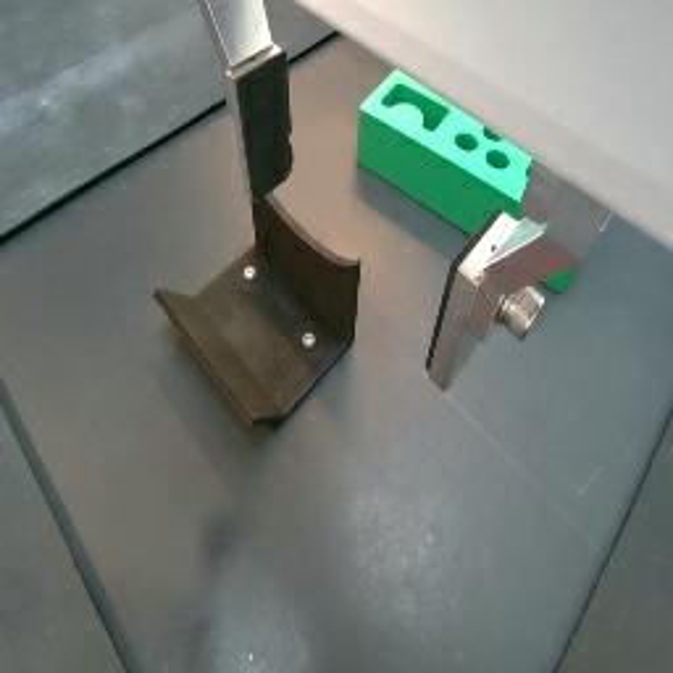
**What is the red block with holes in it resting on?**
The block is green, not red; it rests on a dark grey surface.

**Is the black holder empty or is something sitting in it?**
The black holder is empty, with nothing sitting in it.

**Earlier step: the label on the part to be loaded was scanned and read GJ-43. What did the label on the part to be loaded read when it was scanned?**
The scanned label read GJ-43.

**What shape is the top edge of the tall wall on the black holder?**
It is a concave curve that dips between its two ends.

**Need depth of the surface at 364,598 from the camera.**
25.9 cm.

**is the dark fixture at pixel 264,329 further away than 60 cm from cam
Reply YES or NO.**
NO.

